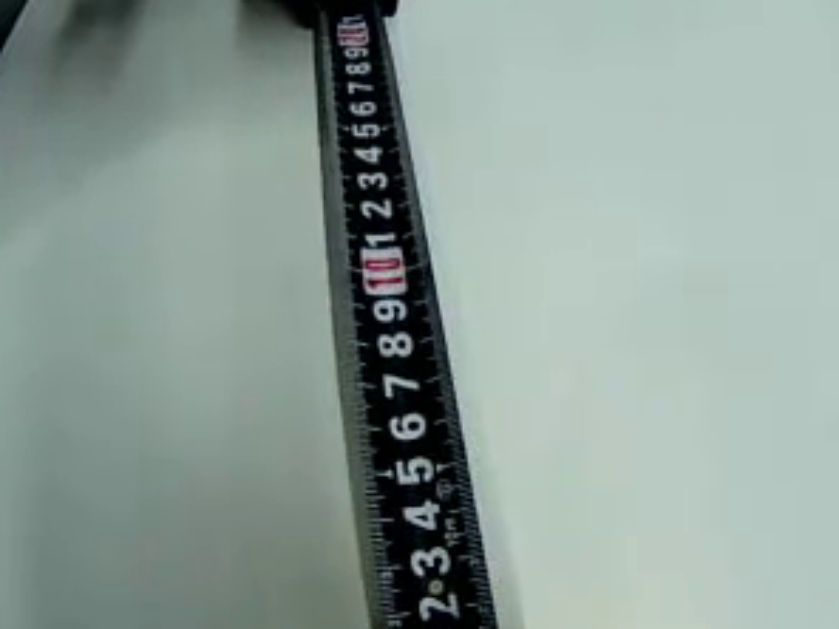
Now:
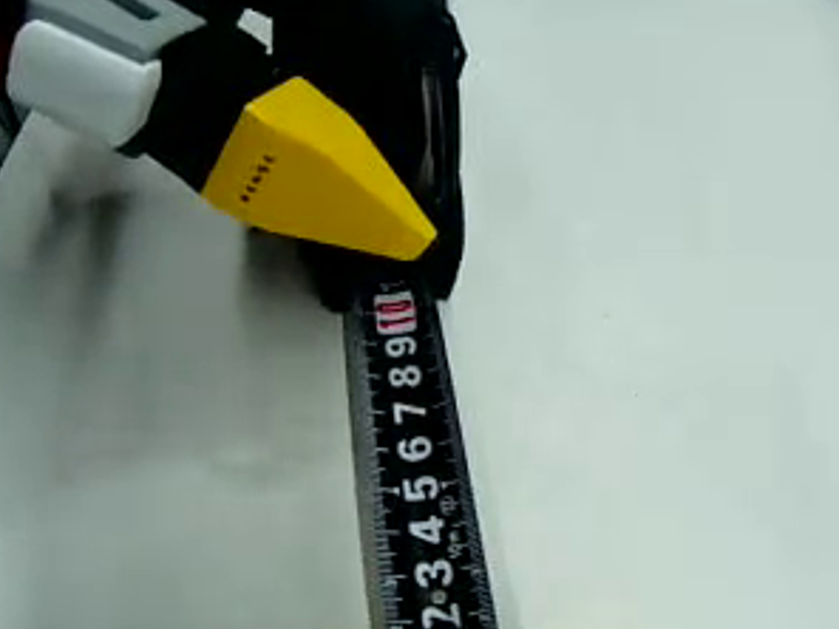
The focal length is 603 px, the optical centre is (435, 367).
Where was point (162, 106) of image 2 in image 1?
out of view
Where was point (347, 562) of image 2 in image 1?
[313, 180]
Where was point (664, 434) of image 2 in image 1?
[569, 100]
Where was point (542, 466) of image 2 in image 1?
[469, 115]
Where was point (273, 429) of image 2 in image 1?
[260, 108]
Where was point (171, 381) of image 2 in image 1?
[181, 93]
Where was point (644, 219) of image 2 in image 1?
out of view
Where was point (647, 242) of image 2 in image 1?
out of view
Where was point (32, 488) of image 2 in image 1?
[61, 183]
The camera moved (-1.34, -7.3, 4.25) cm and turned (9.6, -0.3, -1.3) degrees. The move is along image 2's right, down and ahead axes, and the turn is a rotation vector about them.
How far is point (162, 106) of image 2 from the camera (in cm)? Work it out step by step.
In image 1: out of view, so can't triangulate
Depth: about 10.5 cm
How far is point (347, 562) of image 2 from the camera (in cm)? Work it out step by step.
In image 1: (313, 180)
Lens distortion: too large to triangulate
Depth: about 13.6 cm
